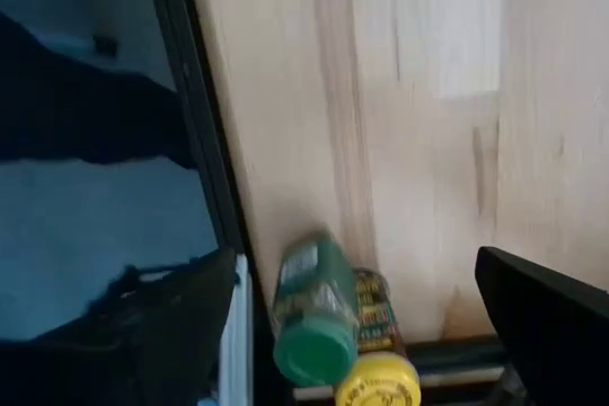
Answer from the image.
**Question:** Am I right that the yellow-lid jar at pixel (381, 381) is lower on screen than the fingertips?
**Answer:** Yes.

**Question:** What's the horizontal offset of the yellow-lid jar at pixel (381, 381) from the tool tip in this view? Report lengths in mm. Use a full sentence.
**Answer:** I need to move sideways to line up with the yellow-lid jar at pixel (381, 381), and the move is 22 millimeters right.

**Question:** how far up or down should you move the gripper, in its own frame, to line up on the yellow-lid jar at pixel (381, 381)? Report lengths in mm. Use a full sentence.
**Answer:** In the gripper frame, the vertical correction needed to align with the yellow-lid jar at pixel (381, 381) is 111 millimeters down.

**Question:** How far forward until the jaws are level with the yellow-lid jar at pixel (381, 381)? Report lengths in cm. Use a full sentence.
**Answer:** Depth-wise, along the approach, the yellow-lid jar at pixel (381, 381) lies in front of the fingers by 6.0 centimeters.

